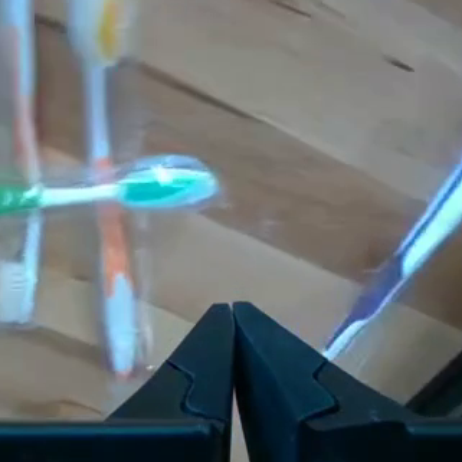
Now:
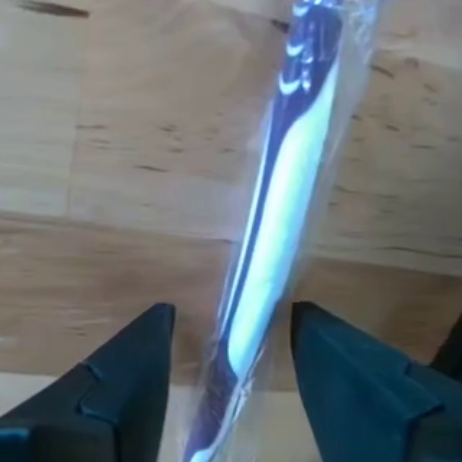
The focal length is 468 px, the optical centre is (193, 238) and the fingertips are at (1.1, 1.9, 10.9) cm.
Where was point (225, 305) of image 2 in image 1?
[406, 238]
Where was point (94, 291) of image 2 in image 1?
[340, 208]
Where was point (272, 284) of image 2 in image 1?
[438, 237]
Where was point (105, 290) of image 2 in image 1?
[346, 209]
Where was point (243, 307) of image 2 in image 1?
[416, 239]
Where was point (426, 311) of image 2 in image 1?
out of view
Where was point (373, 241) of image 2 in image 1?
out of view
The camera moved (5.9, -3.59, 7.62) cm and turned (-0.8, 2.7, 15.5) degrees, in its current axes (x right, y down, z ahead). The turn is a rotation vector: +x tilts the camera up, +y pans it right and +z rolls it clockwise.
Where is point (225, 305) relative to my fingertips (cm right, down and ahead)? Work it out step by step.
In image 1: (406, 238)
Lens distortion: small
Corrected for the turn = (406, 238) rotated by (0.8, -2.7, -15.5) degrees = (372, 179)
Shift in x = 372 - 225 = 147 px
Pixels from centre = 372 - 193 = 179 px
Depth = (focal length * move right - pixels from centre * move ahead) / shift = (468 * 5.9 - 179 * 7.62) / 147 = (2761.2 - 1363.98) / 147 = 1397.22 / 147 = 9.5 cm
Right of the camera = (x - centre x) * depth / focal length = (225 - 193) * 9.5 / 468 = 0.6 cm
Down from the camera = (y - centre y) * depth / focal length = (305 - 238) * 9.5 / 468 = 1.4 cm
From the fingertips = (right, down, depth) - fingertips = (0.6, 1.4, 9.5) - (1.1, 1.9, 10.9) = (-0.5, -0.5, -1.4) cm
Between the fingers? yes
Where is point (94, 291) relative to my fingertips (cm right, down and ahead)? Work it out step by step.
In image 1: (340, 208)
Lens distortion: small
Corrected for the turn = (340, 208) rotated by (0.8, -2.7, -15.5) degrees = (303, 167)
Shift in x = 303 - 94 = 209 px
Pixels from centre = 303 - 193 = 110 px
Depth = (focal length * move right - pixels from centre * move ahead) / shift = (468 * 5.9 - 110 * 7.62) / 209 = (2761.2 - 838.2) / 209 = 1923 / 209 = 9.2 cm
Right of the camera = (x - centre x) * depth / focal length = (94 - 193) * 9.2 / 468 = -1.9 cm
Down from the camera = (y - centre y) * depth / focal length = (291 - 238) * 9.2 / 468 = 1.0 cm
From the fingertips = (right, down, depth) - fingertips = (-1.9, 1.0, 9.2) - (1.1, 1.9, 10.9) = (-3.0, -0.9, -1.7) cm
Between the fingers? maybe
